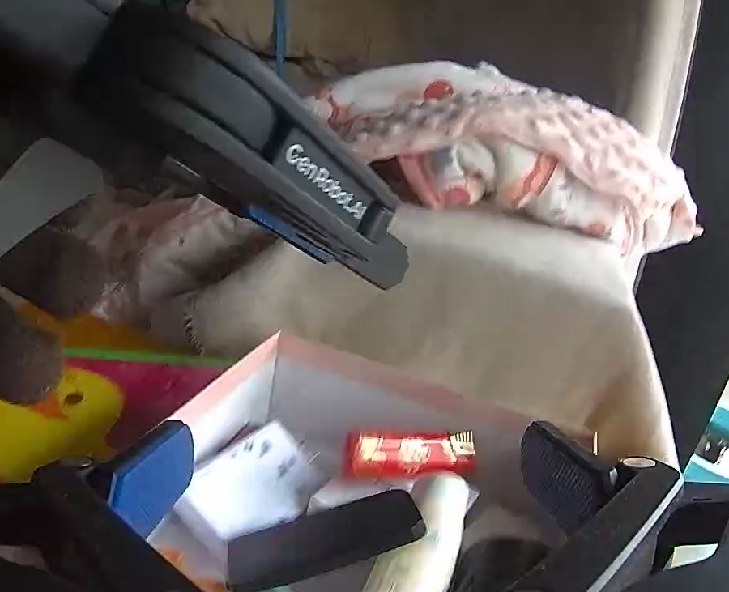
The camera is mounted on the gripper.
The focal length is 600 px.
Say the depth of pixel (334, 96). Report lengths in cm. Its depth is about 51.9 cm.
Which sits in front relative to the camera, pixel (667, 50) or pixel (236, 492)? Pixel (236, 492) is the nearer one.
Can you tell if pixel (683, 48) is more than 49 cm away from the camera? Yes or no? Yes
